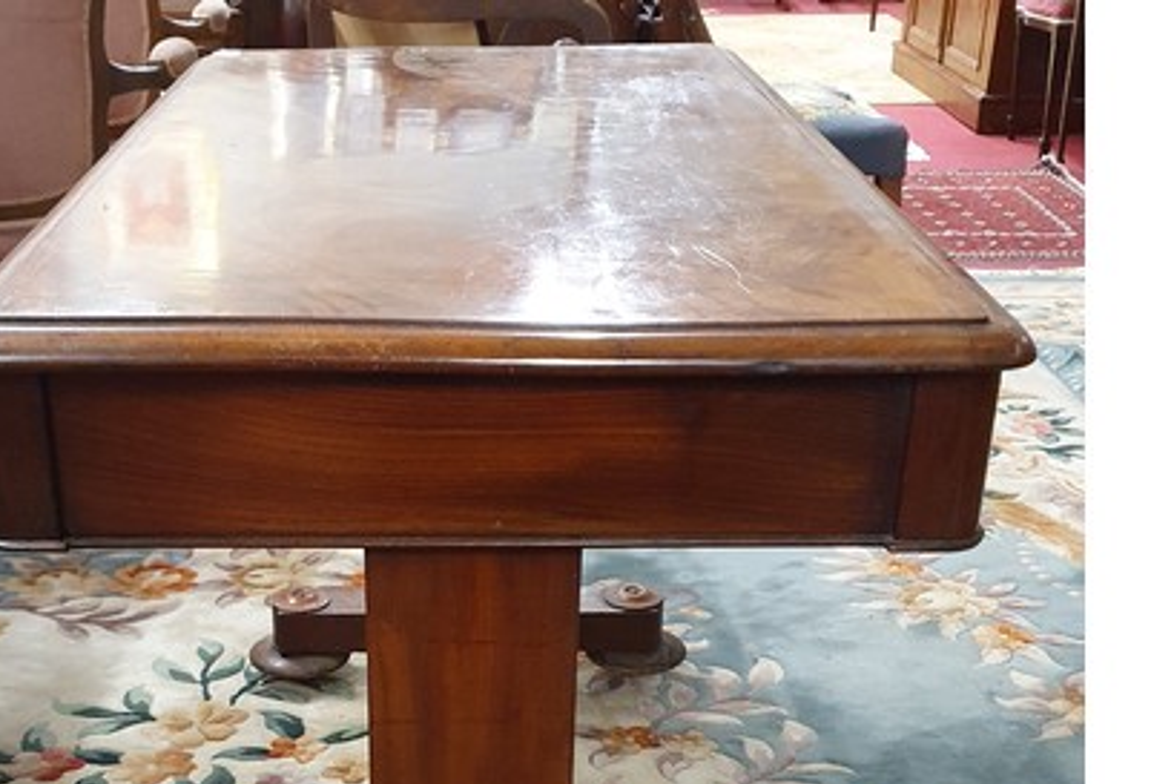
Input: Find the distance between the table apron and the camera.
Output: The range from the camera to the table apron is 4.5 ft.
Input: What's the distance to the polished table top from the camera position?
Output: In this image, the depth of the polished table top is roughly 5.1 ft.
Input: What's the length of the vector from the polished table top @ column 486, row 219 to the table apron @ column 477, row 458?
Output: As the crow flies, the polished table top @ column 486, row 219 to the table apron @ column 477, row 458 is 0.8 ft.
